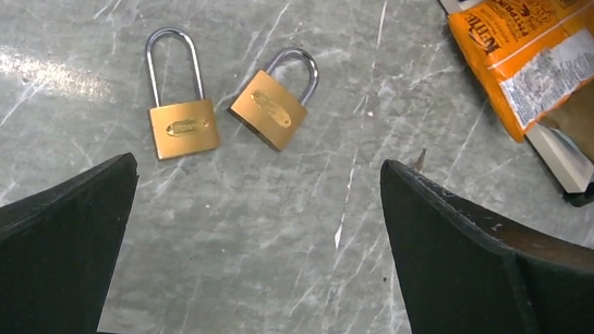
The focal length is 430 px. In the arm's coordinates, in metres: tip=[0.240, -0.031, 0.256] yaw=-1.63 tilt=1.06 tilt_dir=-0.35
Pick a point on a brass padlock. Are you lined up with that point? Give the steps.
Brass padlock: pixel (184, 128)
Where the gripper would land if lowered straight down: (141, 162)
Offset right in the image ≈ 0.033 m
Offset up in the image ≈ 0.031 m
Image right, in the arm's axes = (cos(yaw), sin(yaw)) = (cos(-1.63), sin(-1.63)) = (-0.059, -0.998)
Image up, in the arm's axes = (-sin(yaw), cos(yaw)) = (0.998, -0.059)
Move = offset right × image right + offset up × image up = 0.033 × (-0.059, -0.998) + 0.031 × (0.998, -0.059) = (0.029, -0.035) m
Goal = tip + move = (0.240, -0.031) + (0.029, -0.035) = (0.269, -0.066) m
Length of the move = √(0.029² + (-0.035)²) = 0.045 m
Lined up (within 0.02 m)? 0.045 ≥ 0.02, so no
